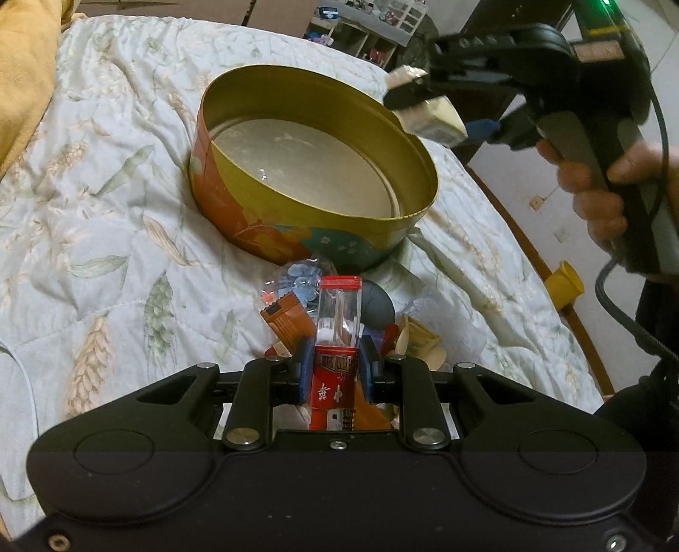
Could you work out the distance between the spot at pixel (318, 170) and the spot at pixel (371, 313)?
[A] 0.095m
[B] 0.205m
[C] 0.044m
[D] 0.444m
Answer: B
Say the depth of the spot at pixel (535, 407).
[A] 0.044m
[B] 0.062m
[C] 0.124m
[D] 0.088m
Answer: B
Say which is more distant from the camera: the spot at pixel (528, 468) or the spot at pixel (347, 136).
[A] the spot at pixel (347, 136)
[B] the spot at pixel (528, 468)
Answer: A
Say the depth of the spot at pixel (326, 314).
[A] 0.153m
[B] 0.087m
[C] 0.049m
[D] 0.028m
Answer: A
